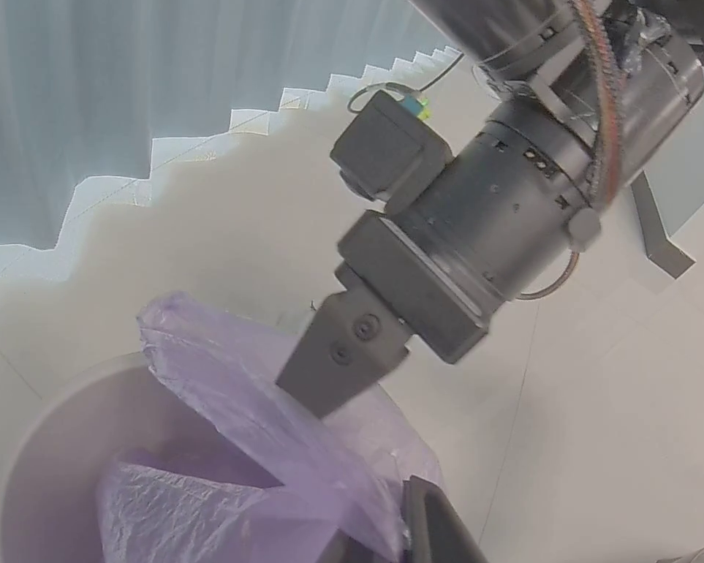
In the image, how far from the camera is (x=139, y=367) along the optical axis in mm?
236

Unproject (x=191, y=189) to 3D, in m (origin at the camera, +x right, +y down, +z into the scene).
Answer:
(-0.306, -0.174, 0.690)

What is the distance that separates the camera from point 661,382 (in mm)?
660

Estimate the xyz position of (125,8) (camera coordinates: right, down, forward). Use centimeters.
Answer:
(-31.7, -37.0, 41.1)

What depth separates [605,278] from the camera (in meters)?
0.843

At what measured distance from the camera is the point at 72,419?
21.3 centimetres

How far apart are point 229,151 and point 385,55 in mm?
751

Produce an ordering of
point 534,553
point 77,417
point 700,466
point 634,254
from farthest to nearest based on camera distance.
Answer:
point 634,254
point 700,466
point 534,553
point 77,417

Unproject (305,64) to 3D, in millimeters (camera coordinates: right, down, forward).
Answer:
(-128, -562, 910)

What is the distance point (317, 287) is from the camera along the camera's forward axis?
0.619 meters

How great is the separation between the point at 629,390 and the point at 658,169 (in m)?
1.060

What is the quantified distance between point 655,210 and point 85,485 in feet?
5.115

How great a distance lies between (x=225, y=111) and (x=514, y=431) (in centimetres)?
79.5

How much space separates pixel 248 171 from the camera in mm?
762

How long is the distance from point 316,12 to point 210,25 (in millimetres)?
339

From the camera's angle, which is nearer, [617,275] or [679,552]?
[679,552]

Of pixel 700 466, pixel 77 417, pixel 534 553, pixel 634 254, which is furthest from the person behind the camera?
pixel 634 254

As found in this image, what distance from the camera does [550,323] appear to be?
0.691m

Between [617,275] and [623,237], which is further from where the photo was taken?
[623,237]

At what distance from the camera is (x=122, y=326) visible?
1.616ft

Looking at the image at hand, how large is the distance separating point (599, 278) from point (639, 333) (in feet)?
0.552

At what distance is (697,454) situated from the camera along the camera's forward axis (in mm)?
554
